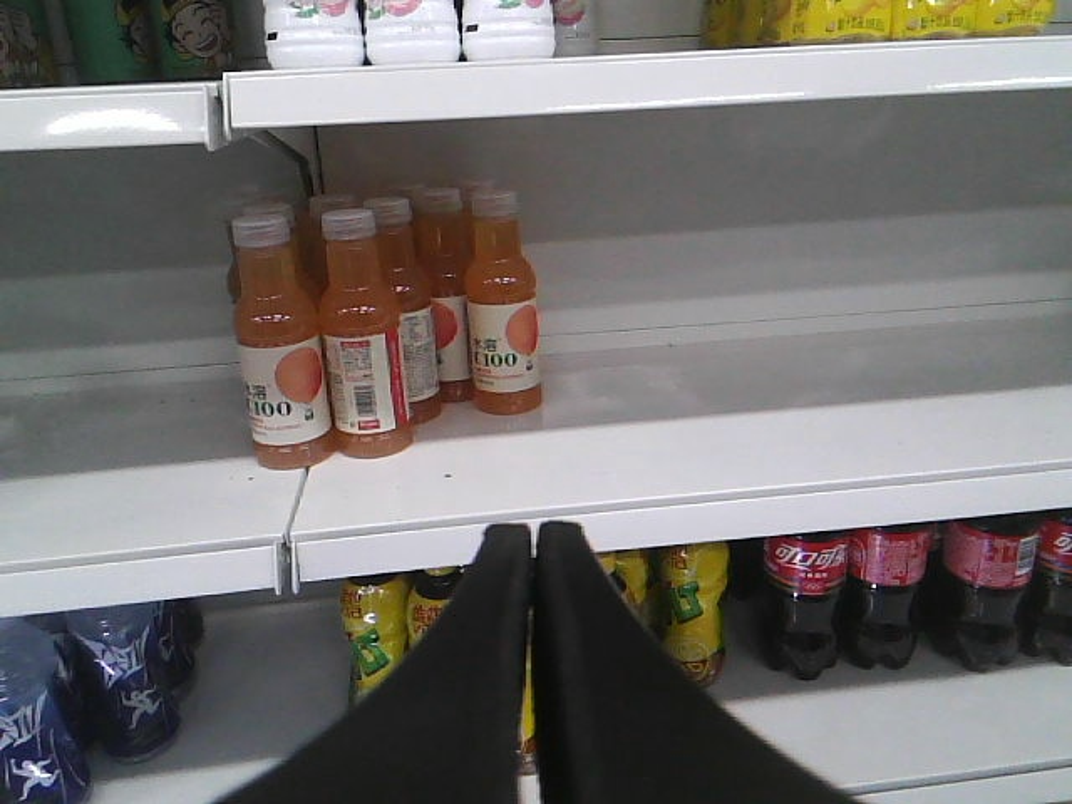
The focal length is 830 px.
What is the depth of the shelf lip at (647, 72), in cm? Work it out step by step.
Physical size ≈ 3.1 cm
Endpoints: (646, 54), (649, 107)
Apparent size = √((649 − 646)² + (107 − 54)²) = 53 px
Depth = focal length × physical size / apparent size = 830 × 3.1 / 53 = 48.5 cm
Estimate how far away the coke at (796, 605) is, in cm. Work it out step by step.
Physical size ≈ 6.3 cm
Endpoints: (767, 605), (834, 605)
Apparent size = 834 − 767 = 67 px
Depth = focal length × physical size / apparent size = 830 × 6.3 / 67 = 78.0 cm
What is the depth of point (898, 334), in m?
0.924
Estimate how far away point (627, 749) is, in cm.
6.5
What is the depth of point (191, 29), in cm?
69.7
